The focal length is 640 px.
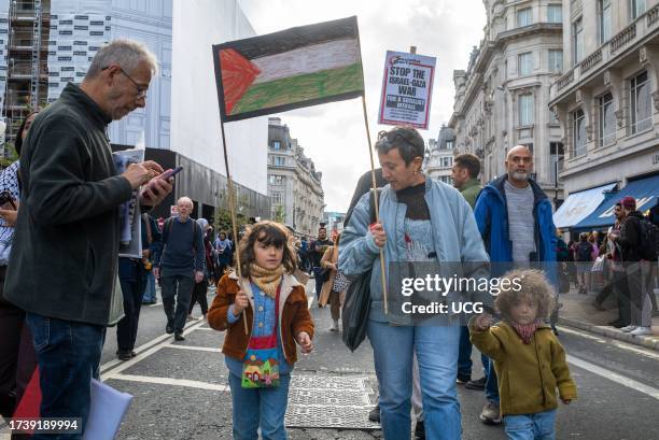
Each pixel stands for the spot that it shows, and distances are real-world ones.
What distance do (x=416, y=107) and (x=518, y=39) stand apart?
43261mm

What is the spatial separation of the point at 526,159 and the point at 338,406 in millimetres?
2356

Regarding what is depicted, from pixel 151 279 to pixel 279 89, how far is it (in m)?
10.7

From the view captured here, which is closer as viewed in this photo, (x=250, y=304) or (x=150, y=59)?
(x=150, y=59)

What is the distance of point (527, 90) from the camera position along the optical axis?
1848 inches

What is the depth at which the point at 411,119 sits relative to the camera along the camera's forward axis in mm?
8297

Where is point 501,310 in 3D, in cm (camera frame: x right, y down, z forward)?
(95, 50, 355)

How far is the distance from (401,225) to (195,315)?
899 cm

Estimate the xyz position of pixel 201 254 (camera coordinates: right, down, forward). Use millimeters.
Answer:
(-1856, 501, 9328)

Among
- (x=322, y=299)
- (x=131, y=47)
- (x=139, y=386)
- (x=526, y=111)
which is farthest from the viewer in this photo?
(x=526, y=111)

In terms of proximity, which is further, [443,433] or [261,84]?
[261,84]

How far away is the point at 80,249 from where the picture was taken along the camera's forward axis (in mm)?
2283

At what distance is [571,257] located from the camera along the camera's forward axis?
58.2 ft

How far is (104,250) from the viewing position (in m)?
2.37

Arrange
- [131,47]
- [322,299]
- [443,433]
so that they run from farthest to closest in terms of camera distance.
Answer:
[322,299] → [443,433] → [131,47]

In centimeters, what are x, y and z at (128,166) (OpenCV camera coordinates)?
(-81, -22, 260)

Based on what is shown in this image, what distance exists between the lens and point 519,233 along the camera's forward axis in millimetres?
4730

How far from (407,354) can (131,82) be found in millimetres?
1937

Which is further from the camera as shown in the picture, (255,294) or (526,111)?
(526,111)

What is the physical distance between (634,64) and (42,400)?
24.6 m

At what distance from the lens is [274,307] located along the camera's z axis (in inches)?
137

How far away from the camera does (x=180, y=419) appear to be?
4500 millimetres

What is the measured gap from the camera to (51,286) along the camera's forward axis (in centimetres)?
223
